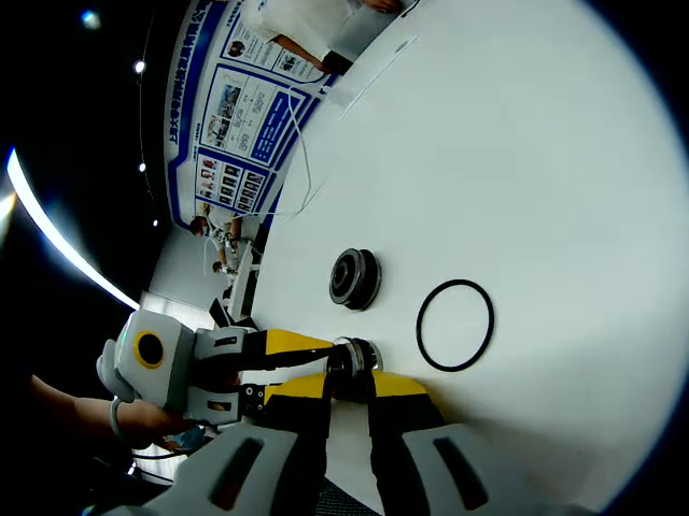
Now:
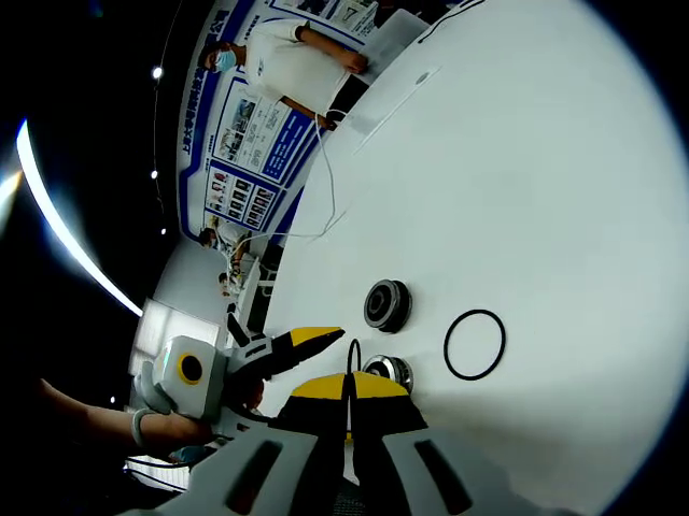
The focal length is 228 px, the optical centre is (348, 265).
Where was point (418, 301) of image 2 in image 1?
[387, 273]
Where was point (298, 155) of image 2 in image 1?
[286, 137]
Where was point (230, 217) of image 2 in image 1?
[221, 203]
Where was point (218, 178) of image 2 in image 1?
[206, 166]
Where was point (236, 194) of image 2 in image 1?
[225, 179]
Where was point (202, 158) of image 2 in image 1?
[190, 147]
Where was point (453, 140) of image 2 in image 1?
[429, 97]
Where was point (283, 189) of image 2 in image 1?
[273, 172]
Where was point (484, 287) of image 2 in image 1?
[464, 251]
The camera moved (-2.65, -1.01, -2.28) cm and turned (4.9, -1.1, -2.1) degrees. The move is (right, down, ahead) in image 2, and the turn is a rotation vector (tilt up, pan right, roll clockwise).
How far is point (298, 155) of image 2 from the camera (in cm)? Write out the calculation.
Same point in image 1: (286, 137)
Lens distortion: too large to triangulate
Depth ≈ 238.1 cm
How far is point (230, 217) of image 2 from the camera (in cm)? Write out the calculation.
Same point in image 1: (221, 203)
Lens distortion: too large to triangulate
Depth ≈ 329.0 cm
